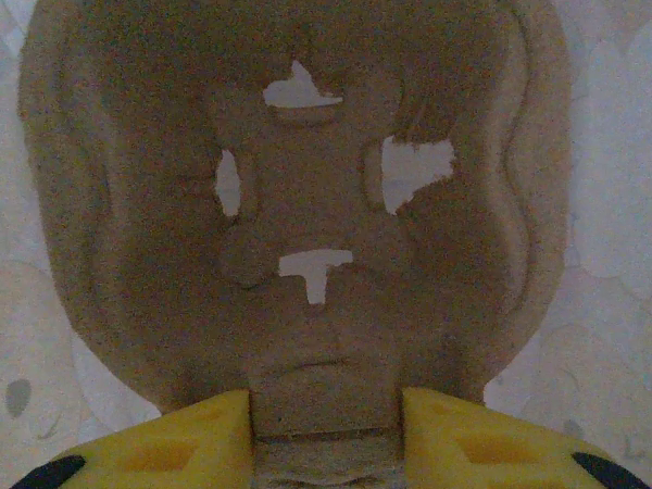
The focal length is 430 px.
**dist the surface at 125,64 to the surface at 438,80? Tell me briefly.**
Looks like 0.070 m.

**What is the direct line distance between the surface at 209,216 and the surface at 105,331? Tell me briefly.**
It comes to 0.037 m.

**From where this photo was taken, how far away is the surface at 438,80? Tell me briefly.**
Depth: 0.103 m.

